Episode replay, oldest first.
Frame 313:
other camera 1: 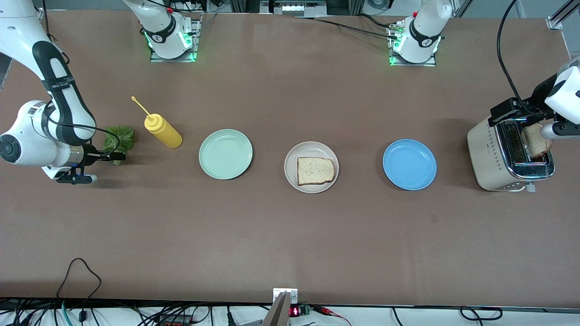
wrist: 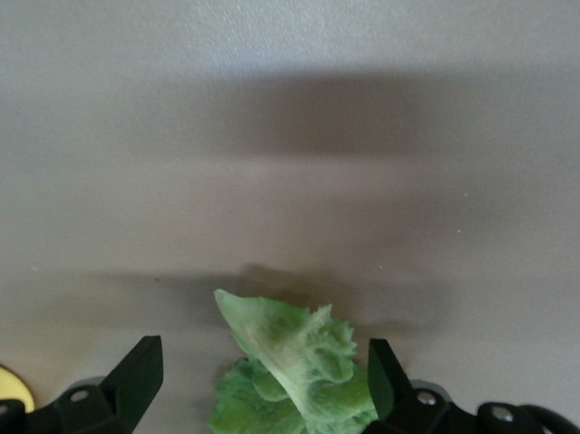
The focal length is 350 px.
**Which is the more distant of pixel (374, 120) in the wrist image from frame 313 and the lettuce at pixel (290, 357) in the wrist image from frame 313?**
The lettuce at pixel (290, 357) in the wrist image from frame 313

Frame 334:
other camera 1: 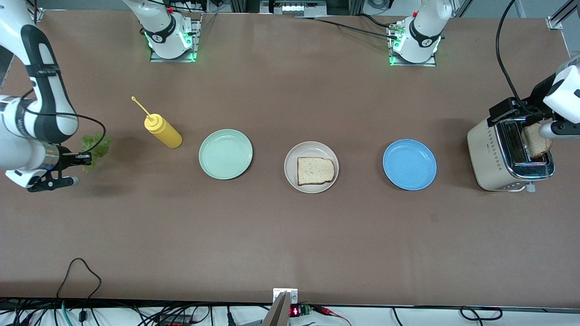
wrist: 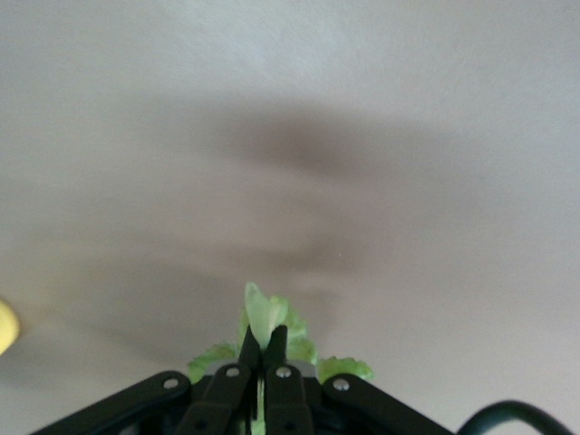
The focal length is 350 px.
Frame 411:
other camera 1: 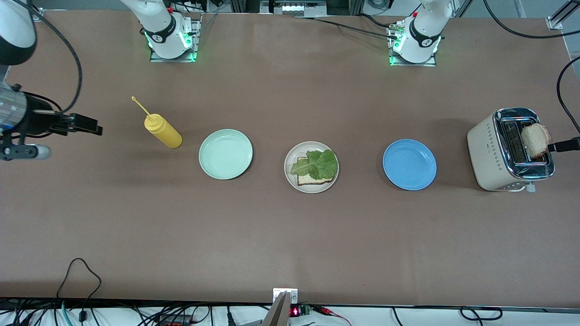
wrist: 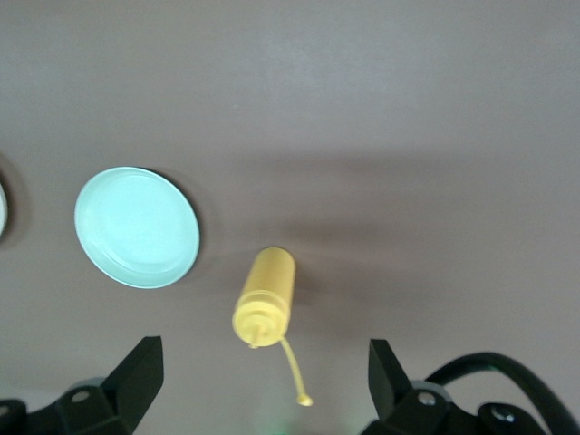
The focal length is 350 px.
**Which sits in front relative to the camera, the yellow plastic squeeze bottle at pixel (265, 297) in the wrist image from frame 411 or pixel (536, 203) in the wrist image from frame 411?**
The yellow plastic squeeze bottle at pixel (265, 297) in the wrist image from frame 411

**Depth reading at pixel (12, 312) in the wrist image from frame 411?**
Approx. 0.646 m

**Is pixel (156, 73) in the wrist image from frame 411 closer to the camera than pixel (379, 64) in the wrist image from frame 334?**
No

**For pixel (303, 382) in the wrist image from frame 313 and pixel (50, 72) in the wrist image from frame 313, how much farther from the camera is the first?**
Approx. 0.029 m

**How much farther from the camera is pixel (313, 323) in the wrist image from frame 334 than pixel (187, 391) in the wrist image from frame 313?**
0.084 m

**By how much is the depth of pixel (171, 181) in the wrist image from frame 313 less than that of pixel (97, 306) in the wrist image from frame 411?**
0.468 m

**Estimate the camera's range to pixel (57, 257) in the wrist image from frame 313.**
Approx. 0.179 m

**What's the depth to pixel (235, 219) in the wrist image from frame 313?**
Approx. 0.160 m

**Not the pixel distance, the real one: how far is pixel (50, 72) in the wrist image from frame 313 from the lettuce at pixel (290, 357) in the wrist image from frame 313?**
Approx. 0.158 m

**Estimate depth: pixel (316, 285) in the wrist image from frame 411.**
Approx. 0.563 m

